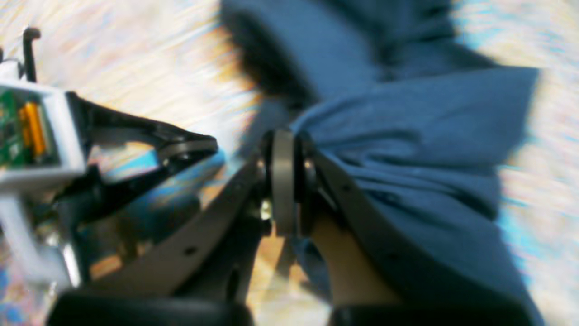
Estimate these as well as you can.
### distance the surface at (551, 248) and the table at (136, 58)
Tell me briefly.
approx 0.407m

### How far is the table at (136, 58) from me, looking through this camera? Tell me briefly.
Estimated at 0.230m.

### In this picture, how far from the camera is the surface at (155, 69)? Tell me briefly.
That's 0.229m.

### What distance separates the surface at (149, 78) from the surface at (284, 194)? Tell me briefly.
Straight line: 0.203m.

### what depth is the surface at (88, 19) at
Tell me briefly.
About 0.237m.

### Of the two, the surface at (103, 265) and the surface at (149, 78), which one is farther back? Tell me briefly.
The surface at (149, 78).

